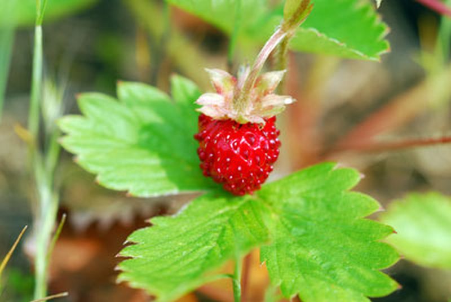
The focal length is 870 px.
Estimate the actual length of the dried sepal at <256, 97>. (Unit: m) Just the number.
0.014
Can I get the width of the wild strawberry at <239, 129>, in m? Just the number.
0.011
What distance is the wild strawberry at <239, 129> from the camera at, in m? Just the number.
0.125
